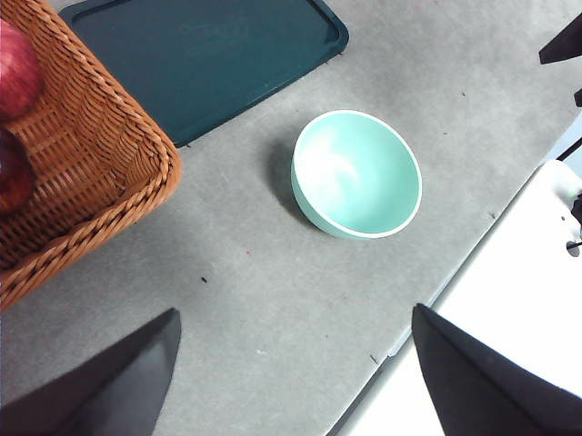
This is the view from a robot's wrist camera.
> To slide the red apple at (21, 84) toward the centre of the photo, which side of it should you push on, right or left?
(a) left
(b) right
a
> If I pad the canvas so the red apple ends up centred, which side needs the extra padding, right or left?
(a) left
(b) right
a
